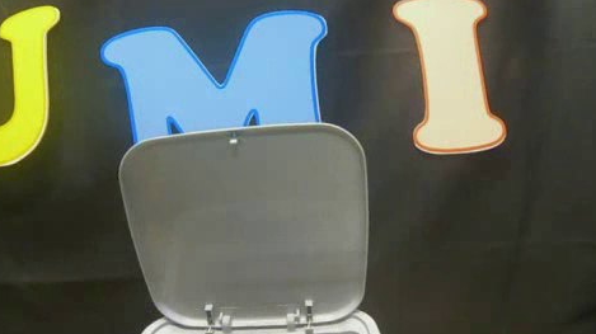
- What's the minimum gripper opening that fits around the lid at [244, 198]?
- 19.8 cm
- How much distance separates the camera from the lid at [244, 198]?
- 31.9 cm
